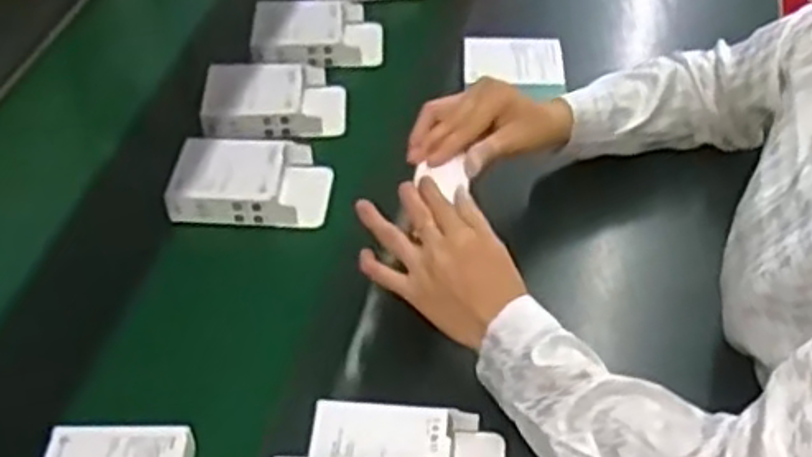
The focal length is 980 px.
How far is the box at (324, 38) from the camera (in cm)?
107.2
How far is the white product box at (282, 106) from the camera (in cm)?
99.5
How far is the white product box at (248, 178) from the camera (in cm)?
91.3
